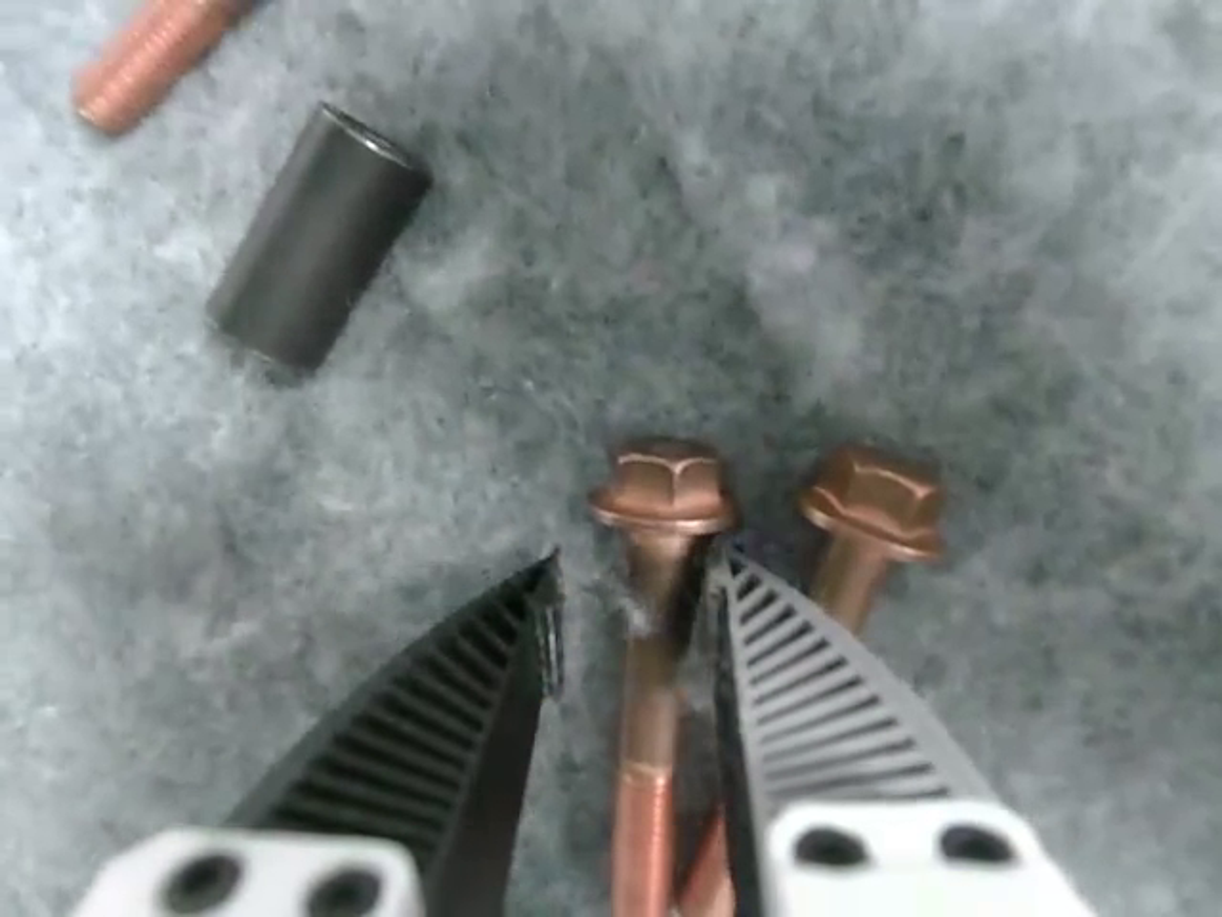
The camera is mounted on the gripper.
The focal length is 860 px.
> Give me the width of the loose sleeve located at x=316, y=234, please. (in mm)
Around 18 mm
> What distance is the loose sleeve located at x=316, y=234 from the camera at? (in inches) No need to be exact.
Around 5 in
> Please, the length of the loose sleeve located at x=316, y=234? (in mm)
Around 34 mm
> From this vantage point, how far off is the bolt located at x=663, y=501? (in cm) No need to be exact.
Around 11 cm
